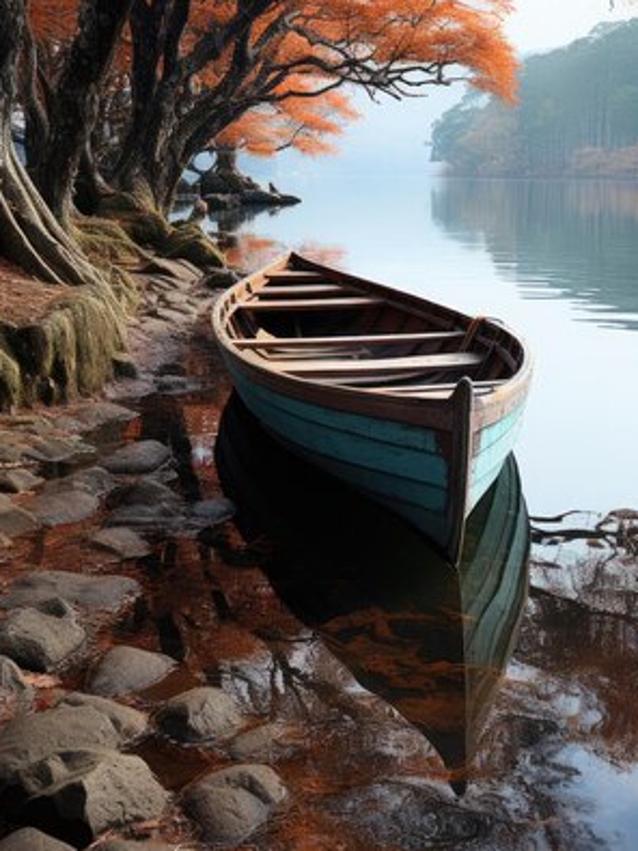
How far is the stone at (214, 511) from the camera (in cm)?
629.3
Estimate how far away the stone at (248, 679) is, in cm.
426.2
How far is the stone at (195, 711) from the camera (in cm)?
375.2
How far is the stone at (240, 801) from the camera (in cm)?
326.0
